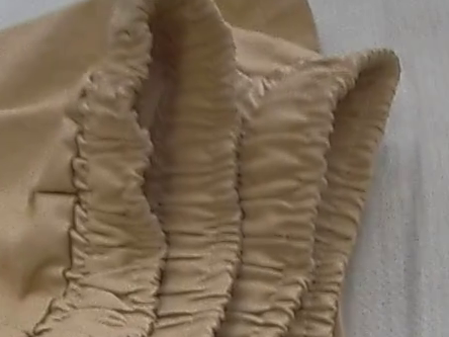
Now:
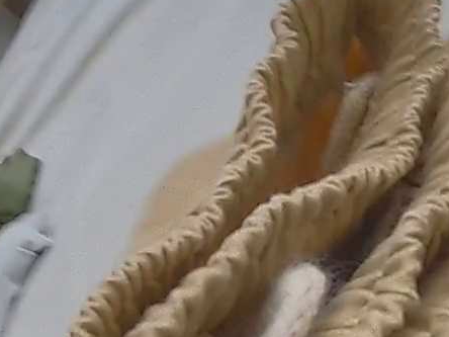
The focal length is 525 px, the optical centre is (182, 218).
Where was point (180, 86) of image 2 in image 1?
[6, 3]
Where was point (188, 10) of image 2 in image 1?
out of view
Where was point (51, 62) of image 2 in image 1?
out of view
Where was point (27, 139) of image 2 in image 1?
out of view
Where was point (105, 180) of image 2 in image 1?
out of view
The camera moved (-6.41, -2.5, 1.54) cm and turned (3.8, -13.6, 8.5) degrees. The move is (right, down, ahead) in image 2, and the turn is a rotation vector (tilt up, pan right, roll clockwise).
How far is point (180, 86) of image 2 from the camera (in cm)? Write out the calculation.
Same point in image 1: (6, 3)
Lens distortion: too large to triangulate
Depth: about 41.3 cm
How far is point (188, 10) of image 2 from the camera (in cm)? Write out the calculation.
Same point in image 1: out of view, so can't triangulate
Depth: about 48.1 cm
